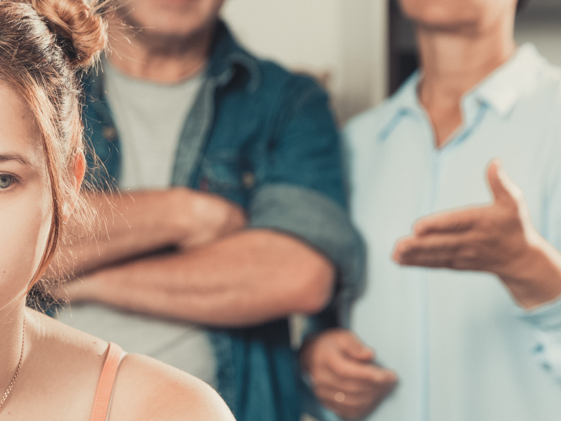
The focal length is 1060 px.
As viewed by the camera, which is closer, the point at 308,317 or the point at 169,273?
the point at 169,273

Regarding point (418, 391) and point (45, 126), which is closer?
point (45, 126)

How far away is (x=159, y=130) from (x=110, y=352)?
0.55 metres

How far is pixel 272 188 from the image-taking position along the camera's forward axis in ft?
5.01

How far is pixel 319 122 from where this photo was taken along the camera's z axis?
161 cm

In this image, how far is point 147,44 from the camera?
5.17ft

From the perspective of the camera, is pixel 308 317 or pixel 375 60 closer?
pixel 308 317

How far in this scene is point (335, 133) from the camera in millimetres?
1630

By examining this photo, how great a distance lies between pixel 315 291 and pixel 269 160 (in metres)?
0.21

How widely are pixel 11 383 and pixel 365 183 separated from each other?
33.1 inches

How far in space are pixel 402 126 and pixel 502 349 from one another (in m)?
0.39

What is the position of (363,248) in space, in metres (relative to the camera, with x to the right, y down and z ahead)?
(0.13, 0.06, 1.67)

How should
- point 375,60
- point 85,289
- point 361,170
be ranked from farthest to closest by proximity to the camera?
point 375,60, point 361,170, point 85,289

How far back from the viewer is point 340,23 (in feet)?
8.69

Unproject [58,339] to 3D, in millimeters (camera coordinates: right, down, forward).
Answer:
(-226, 132, 1063)

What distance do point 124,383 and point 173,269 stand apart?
0.41m

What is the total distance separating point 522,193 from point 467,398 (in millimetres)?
312

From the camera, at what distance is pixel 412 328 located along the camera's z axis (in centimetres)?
163

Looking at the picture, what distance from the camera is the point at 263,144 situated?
5.17ft

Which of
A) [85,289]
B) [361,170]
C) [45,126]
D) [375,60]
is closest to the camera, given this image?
[45,126]

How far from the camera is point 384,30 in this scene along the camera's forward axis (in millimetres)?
2246

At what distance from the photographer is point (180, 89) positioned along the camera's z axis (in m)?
1.59

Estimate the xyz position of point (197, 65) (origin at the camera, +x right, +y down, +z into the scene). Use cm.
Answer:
(-13, -22, 162)
